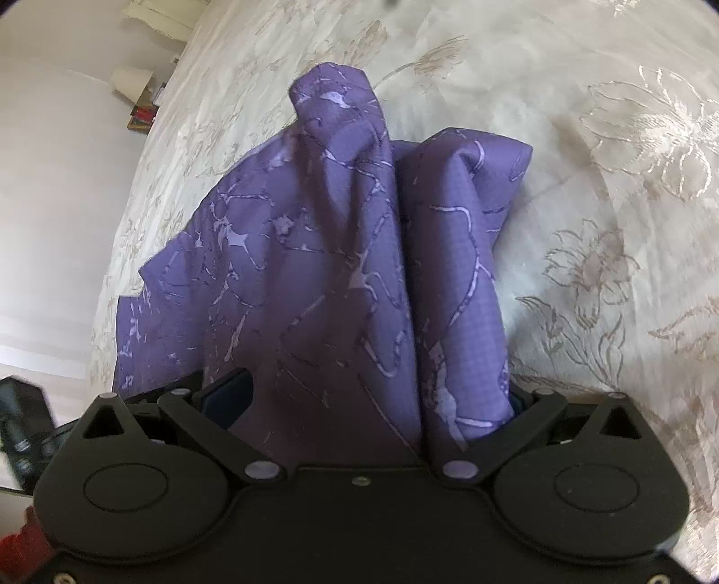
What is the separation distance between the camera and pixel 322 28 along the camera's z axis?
0.262 metres

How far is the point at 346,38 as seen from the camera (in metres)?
0.232

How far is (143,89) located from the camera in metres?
1.160

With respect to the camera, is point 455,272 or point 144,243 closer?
point 455,272

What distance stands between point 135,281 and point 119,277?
147 millimetres

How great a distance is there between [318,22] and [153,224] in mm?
396

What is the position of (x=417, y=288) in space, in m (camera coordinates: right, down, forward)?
(0.016, -0.004, 0.099)

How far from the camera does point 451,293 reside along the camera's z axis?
90 millimetres

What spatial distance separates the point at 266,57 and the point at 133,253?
41.6 cm

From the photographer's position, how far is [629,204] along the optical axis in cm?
8.8

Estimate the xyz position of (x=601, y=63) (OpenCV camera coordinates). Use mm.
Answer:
(107, -107, 93)

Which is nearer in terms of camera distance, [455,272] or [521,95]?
[455,272]

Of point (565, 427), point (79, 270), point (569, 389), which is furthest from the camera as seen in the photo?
point (79, 270)

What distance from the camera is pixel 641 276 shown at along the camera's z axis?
0.276ft

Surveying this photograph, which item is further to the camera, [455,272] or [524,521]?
[455,272]

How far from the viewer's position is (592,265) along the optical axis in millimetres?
100

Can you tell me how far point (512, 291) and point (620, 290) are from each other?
0.043 metres

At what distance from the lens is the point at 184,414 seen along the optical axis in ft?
0.244

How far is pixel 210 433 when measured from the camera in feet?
0.223

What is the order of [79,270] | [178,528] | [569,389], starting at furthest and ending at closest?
[79,270]
[569,389]
[178,528]

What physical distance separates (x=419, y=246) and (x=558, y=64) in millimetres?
119

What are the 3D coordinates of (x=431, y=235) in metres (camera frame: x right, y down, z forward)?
(0.020, -0.019, 0.098)

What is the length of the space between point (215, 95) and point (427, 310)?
544 mm
